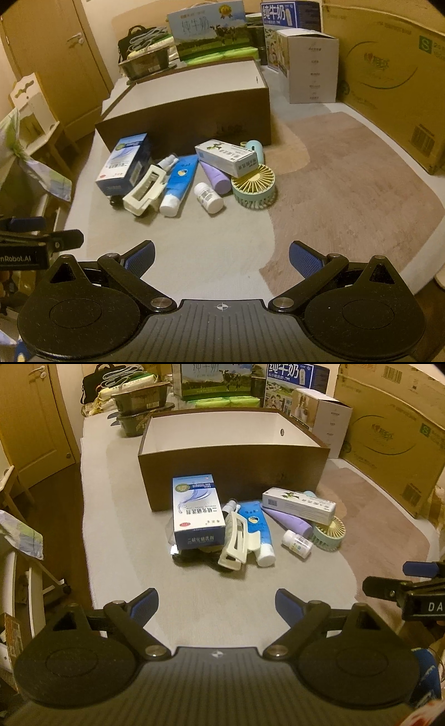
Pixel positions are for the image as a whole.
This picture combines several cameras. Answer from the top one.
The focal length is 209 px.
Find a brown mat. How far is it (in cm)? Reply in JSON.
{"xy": [348, 181], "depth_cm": 29.6}
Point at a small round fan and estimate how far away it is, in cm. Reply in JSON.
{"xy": [254, 186], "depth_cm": 28.5}
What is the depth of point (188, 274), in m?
0.251
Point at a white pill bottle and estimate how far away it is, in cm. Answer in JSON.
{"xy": [209, 198], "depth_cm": 29.3}
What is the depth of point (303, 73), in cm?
41.5
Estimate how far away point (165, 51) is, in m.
0.626
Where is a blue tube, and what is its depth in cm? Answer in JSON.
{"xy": [178, 184], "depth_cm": 33.5}
